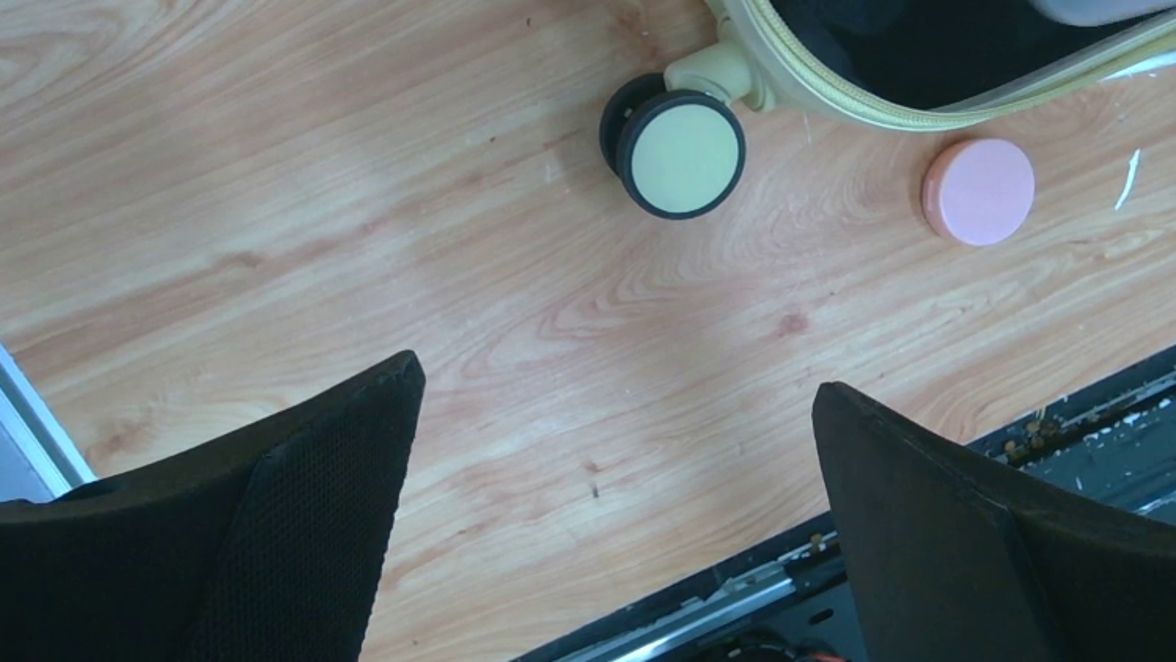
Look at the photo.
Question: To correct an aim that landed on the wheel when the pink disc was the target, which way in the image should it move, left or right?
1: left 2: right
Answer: 2

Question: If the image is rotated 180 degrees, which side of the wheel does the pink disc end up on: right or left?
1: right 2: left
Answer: 2

